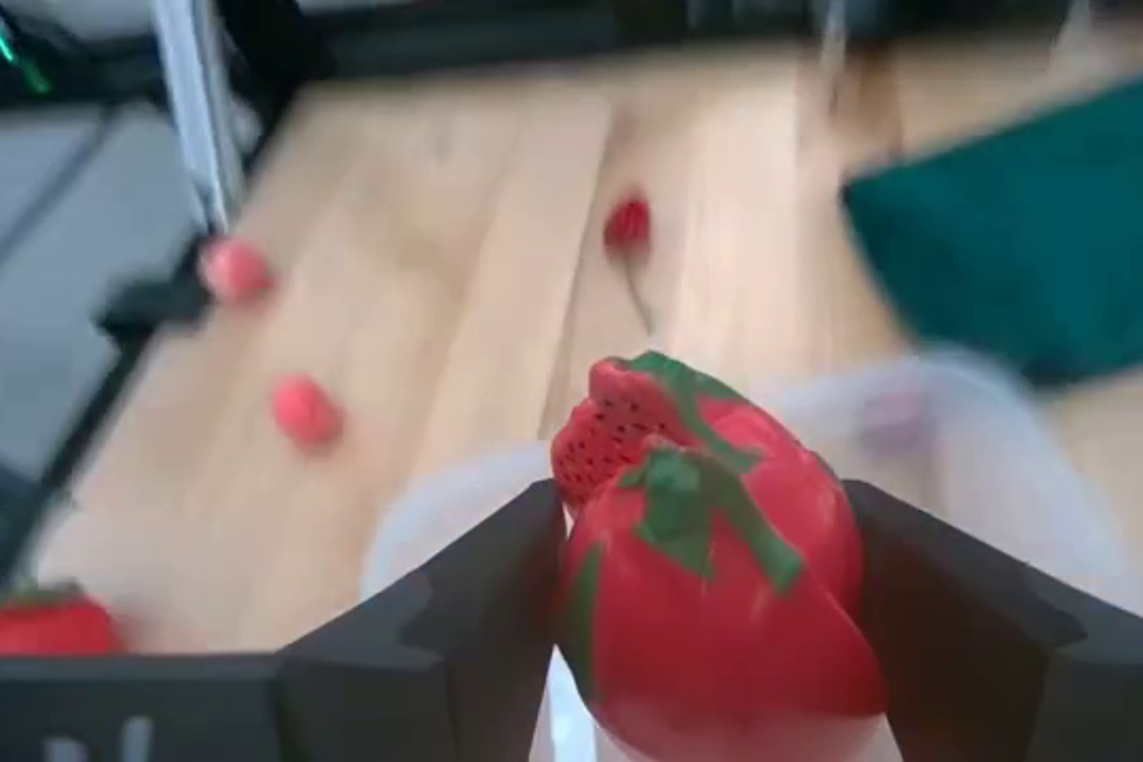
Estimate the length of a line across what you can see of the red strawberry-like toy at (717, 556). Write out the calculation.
Real size: about 4.0 cm
Endpoints: (560, 561), (862, 553)
Apparent size = sqrt((862 - 560)^2 + (561 - 553)^2) = 302 px
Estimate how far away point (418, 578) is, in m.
0.071
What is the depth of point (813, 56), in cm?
34.8
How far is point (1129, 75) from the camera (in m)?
0.281
